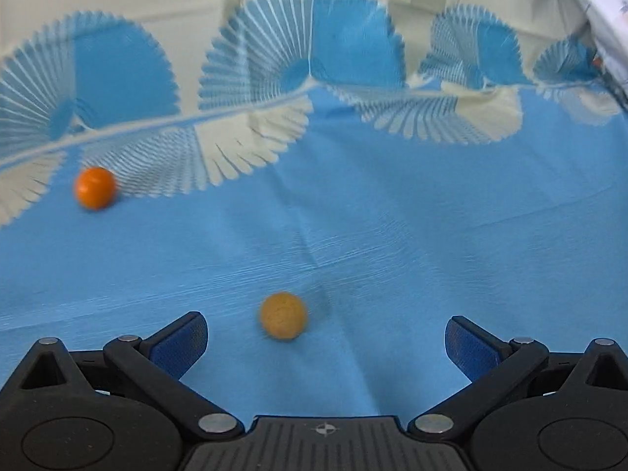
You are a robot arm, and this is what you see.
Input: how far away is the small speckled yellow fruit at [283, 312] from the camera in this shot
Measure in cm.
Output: Depth: 18.5cm.
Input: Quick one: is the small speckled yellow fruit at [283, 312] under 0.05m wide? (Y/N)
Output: Y
